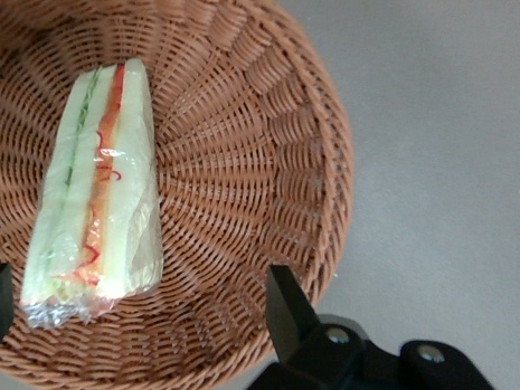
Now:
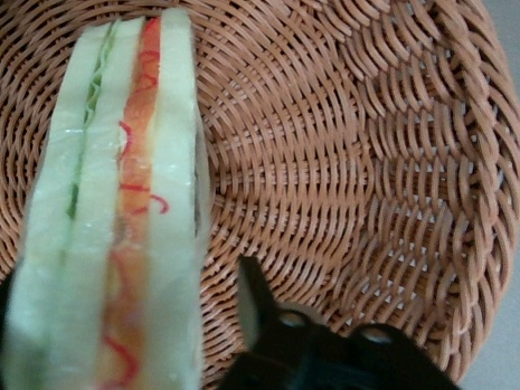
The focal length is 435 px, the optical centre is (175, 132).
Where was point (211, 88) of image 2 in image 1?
[162, 108]
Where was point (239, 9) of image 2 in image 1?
[176, 55]
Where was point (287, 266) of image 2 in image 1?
[224, 224]
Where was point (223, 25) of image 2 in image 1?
[166, 65]
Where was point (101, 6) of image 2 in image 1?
[85, 58]
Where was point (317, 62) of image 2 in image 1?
[230, 85]
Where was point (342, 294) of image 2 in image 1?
[264, 240]
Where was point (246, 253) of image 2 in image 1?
[195, 216]
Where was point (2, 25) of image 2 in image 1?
[20, 75]
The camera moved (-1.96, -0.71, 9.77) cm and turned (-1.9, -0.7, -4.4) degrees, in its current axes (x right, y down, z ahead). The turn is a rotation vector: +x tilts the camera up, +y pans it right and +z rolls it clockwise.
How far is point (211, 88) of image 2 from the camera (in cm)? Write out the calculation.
Match in image 1: (162, 108)
Lens distortion: small
Without the rotation = (162, 108) rotated by (1.9, 0.7, 4.4) degrees = (170, 93)
Shift in x = 170 − 211 = -41 px
Pixels from centre = 170 − 175 = -5 px
Depth = (focal length × move right − pixels from centre × move ahead) / shift = (435 × (-1.96) − (-5) × 9.77) / (-41) = (-852.6 − (-48.85)) / (-41) = -803.75 / (-41) = 19.6 cm
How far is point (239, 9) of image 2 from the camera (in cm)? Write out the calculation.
Match in image 1: (176, 55)
Lens distortion: small
Without the rotation = (176, 55) rotated by (1.9, 0.7, 4.4) degrees = (188, 41)
Shift in x = 188 − 239 = -51 px
Pixels from centre = 188 − 175 = 13 px
Depth = (focal length × move right − pixels from centre × move ahead) / shift = (435 × (-1.96) − 13 × 9.77) / (-51) = (-852.6 − 127.01) / (-51) = -979.61 / (-51) = 19.2 cm
